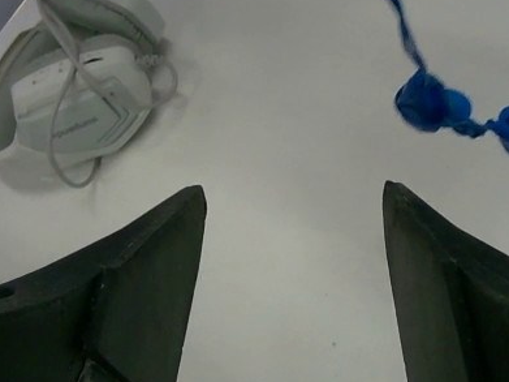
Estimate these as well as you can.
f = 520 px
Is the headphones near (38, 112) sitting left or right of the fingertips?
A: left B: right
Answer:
A
